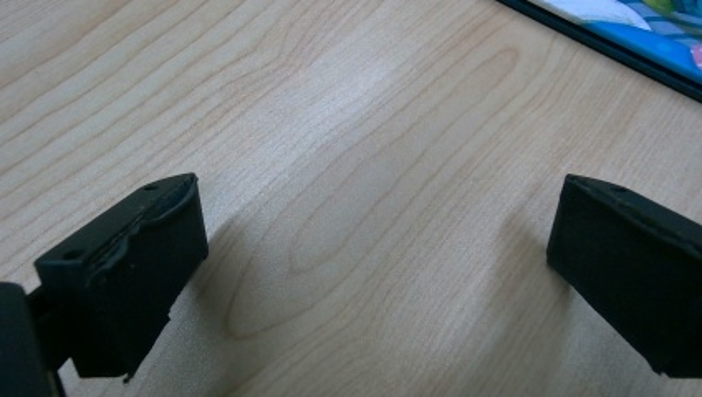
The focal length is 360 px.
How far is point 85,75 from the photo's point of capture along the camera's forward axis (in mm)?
119

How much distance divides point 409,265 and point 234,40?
97 mm

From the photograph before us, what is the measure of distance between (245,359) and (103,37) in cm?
12.1

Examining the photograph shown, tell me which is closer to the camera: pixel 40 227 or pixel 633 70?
pixel 40 227

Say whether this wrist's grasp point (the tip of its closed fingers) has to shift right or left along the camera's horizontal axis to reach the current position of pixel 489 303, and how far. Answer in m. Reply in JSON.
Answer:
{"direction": "right", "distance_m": 0.031}

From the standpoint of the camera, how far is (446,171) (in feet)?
0.351

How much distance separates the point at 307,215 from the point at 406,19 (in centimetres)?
8.3

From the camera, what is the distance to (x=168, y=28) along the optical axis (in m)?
0.128

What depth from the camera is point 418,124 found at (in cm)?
11.3

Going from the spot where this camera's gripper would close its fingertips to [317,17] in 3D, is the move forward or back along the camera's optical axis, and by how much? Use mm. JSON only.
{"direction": "forward", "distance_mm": 23}

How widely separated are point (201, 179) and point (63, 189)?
0.129ft

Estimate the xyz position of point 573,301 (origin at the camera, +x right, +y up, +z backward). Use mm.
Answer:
(58, -27, -93)

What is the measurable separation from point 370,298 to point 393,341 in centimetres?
1.2

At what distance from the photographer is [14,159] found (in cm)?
10.7

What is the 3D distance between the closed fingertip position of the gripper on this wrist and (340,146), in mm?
14

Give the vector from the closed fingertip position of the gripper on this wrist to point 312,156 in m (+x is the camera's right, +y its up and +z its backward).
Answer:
(-0.016, 0.008, -0.001)

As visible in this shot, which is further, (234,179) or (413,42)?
(413,42)

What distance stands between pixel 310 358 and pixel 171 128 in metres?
0.080

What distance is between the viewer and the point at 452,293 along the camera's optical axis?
94mm

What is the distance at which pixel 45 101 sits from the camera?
0.376ft

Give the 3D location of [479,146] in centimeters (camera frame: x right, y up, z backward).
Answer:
(3.9, 1.6, -11.0)

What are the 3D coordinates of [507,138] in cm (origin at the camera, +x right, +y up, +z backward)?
(4.9, 1.9, -11.2)

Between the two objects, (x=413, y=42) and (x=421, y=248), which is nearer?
(x=421, y=248)

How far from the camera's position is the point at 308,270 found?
96 mm

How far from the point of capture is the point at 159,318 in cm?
6.8
